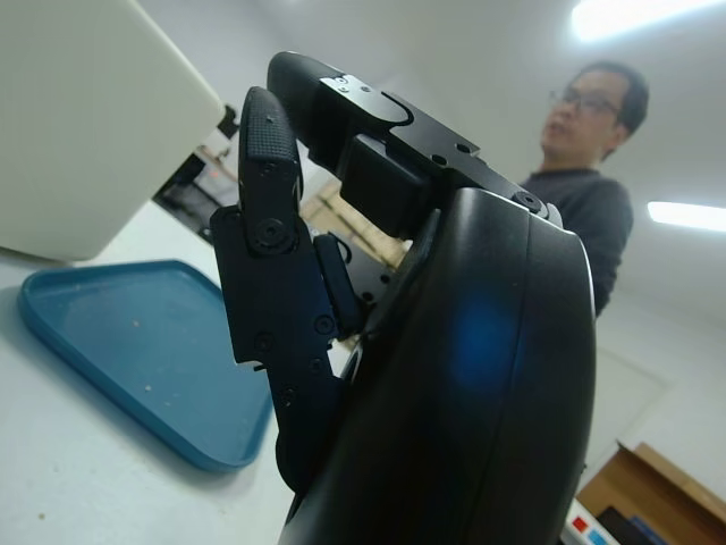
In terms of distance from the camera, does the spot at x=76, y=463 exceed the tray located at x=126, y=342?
no
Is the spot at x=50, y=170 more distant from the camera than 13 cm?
yes
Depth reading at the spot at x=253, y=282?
It's about 7.6 cm away.
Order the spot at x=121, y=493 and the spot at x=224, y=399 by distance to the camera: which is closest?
The spot at x=121, y=493 is nearer the lens.
